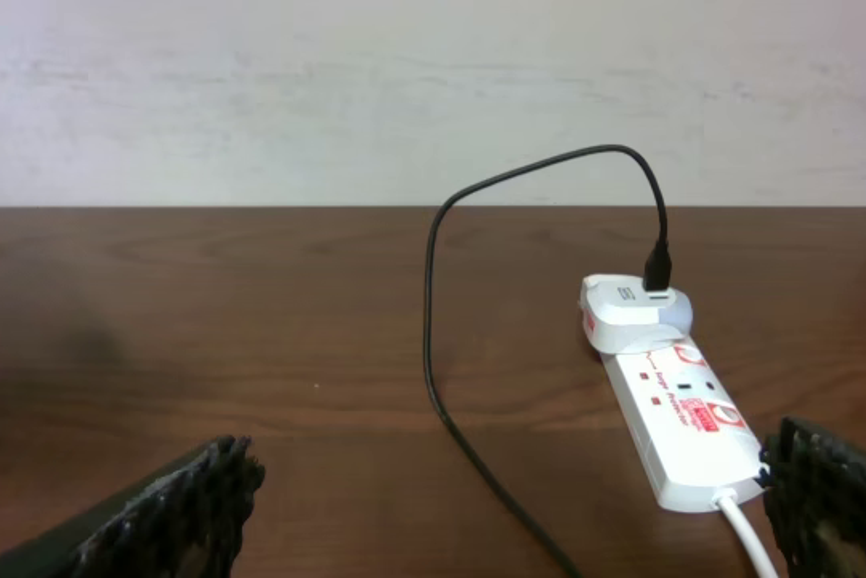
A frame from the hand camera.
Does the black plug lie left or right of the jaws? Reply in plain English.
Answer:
My answer: right.
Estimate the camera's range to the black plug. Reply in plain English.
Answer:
Approximately 344 mm.
